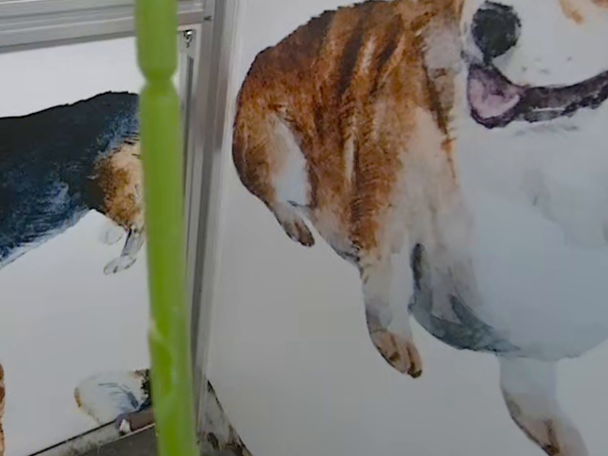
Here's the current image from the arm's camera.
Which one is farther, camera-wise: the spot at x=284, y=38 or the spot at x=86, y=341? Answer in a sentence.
The spot at x=86, y=341 is further.
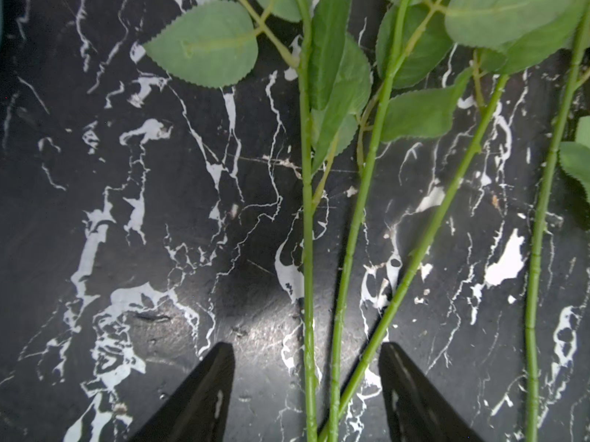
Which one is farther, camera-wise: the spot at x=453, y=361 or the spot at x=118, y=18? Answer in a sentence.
The spot at x=453, y=361 is further.
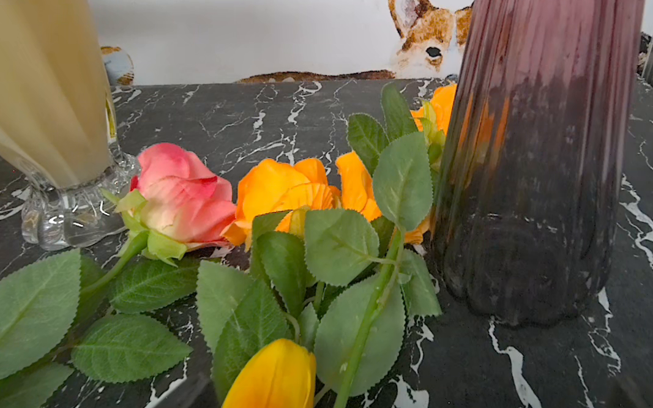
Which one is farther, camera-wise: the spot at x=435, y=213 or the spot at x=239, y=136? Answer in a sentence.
The spot at x=239, y=136 is further.
